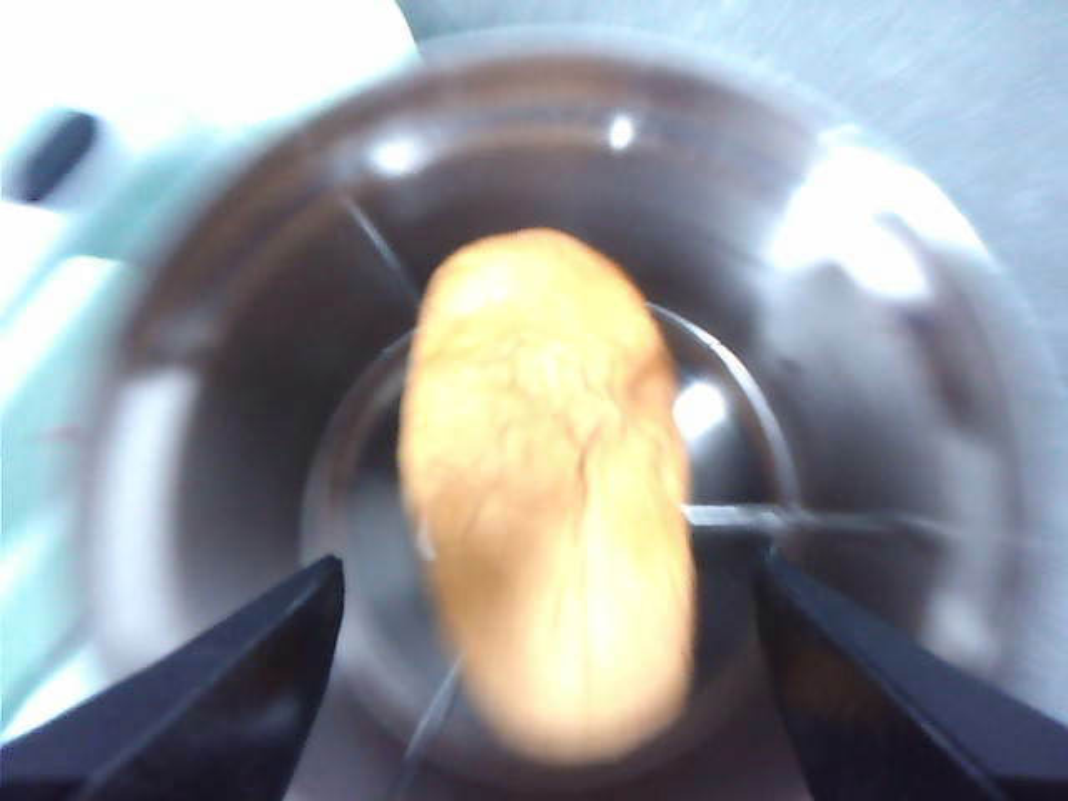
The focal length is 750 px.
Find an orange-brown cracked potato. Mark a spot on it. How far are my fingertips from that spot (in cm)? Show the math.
Where the fingertips would meet: pixel (553, 578), depth ≈ 12.3 cm
Orange-brown cracked potato: pixel (549, 484), depth ≈ 12.6 cm
Ahead = object depth − fingertip depth = 12.6 − 12.3 = 0.3 cm
Right of the fingertips ≈ -0.1 cm
Down from the fingertips ≈ -1.5 cm
Straight-line distance = √(ahead² + right² + down²) = √(0.3² + (-0.1)² + (-1.5)²) = 1.5 cm
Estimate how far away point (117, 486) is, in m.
0.155
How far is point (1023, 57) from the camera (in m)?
0.287
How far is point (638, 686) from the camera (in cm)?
12.3
